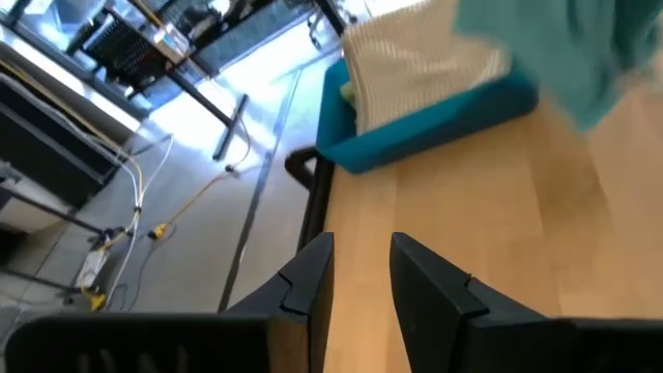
The gripper should point straight at the cloth at <415, 63>. How far must it move in each in-plane direction?

right 8.8 centimetres; up 6.0 centimetres

How far to go forward till I'm level with the cloth at <415, 63>?

34.2 centimetres

